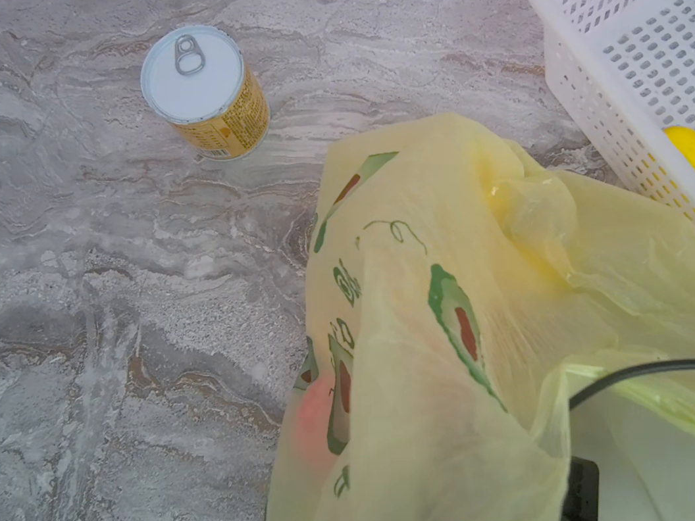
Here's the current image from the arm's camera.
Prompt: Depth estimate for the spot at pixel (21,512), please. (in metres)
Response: Roughly 0.353 metres.

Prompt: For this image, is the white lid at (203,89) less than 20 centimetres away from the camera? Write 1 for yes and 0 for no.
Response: 0

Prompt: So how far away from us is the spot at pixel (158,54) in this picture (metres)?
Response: Close to 0.349 metres.

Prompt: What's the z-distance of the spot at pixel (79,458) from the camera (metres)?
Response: Roughly 0.355 metres from the viewpoint.

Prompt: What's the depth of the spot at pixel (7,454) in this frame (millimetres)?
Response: Looks like 364 millimetres.

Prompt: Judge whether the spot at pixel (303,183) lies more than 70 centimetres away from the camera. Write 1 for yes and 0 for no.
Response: 0

